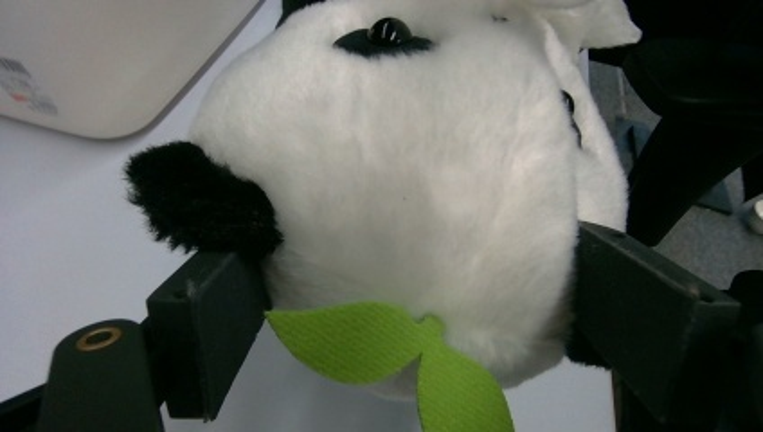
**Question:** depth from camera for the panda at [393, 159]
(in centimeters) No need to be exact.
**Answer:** Approximately 7 cm.

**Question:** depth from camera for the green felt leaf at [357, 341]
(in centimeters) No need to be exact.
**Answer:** Approximately 8 cm.

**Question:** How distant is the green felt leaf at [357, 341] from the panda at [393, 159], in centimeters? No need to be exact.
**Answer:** Approximately 4 cm.

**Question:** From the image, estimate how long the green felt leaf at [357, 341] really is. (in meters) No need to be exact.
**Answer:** Approximately 0.03 m.

